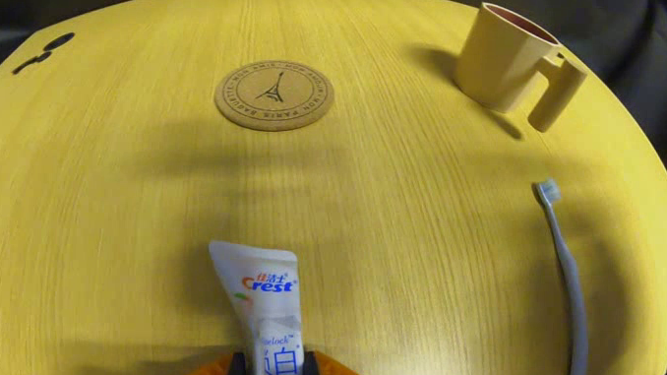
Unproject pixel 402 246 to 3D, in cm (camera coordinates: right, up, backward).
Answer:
(4.0, -3.7, -17.4)

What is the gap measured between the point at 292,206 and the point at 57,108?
253 mm

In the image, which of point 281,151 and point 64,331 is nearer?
point 64,331

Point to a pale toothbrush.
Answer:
[576,323]

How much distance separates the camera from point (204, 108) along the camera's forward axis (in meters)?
0.217

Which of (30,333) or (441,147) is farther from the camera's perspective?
(441,147)

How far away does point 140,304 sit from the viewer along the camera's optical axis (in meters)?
0.129

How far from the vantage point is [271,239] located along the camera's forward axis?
6.45 inches

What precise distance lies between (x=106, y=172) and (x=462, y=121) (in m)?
0.279

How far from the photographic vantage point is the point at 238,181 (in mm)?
183

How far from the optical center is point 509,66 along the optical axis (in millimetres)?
221

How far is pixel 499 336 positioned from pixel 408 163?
138 mm

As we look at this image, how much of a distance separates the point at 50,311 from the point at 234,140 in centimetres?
17.4

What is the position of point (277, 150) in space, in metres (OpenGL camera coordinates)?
(-0.035, 0.028, -0.202)

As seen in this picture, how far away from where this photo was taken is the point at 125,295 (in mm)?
130

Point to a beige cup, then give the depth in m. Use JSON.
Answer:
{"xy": [504, 68], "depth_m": 0.226}

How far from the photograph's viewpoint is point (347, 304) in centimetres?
14.9

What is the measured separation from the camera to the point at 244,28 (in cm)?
30.2

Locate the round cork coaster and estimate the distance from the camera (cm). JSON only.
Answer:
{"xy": [274, 94], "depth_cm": 23.4}

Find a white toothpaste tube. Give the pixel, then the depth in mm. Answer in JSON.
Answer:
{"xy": [270, 329], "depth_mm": 121}

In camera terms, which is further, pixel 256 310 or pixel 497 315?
pixel 497 315
